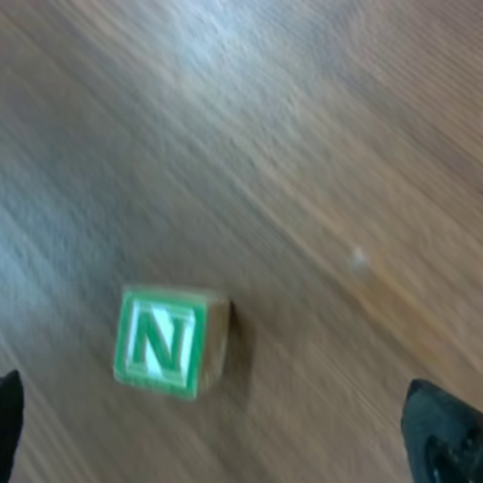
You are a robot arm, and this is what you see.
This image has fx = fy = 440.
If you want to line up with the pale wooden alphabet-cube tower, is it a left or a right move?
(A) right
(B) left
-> (B) left
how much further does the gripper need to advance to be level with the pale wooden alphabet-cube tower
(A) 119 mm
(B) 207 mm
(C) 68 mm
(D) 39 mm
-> (D) 39 mm
